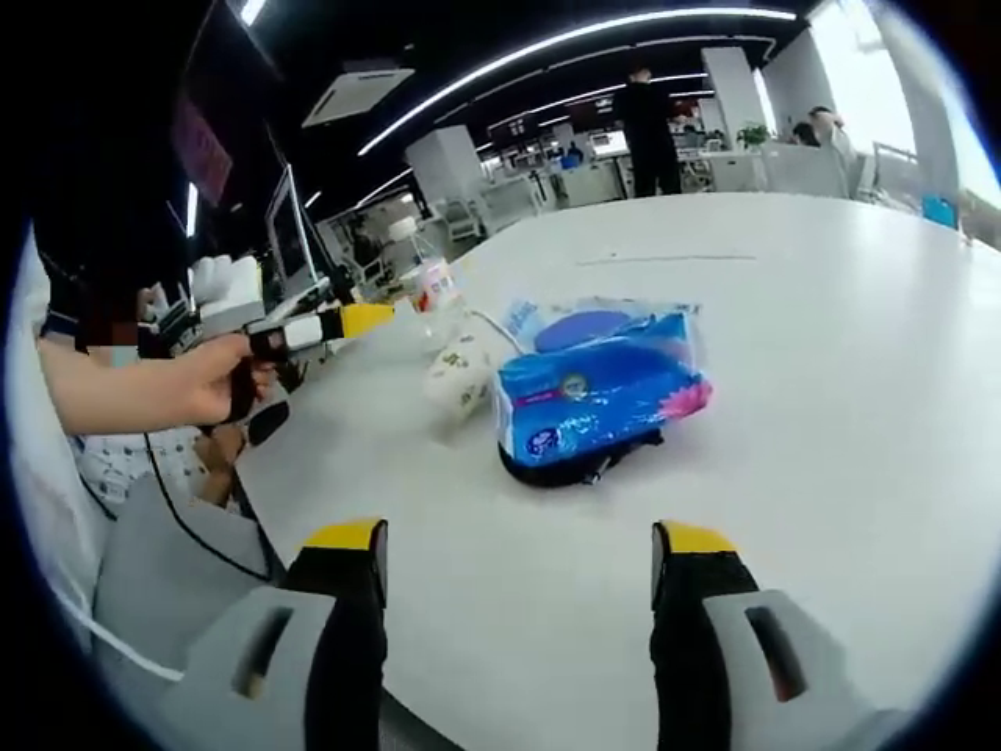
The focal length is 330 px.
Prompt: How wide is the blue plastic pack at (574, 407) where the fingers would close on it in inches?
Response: roughly 3.0 in

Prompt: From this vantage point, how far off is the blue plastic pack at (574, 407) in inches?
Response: roughly 8.1 in

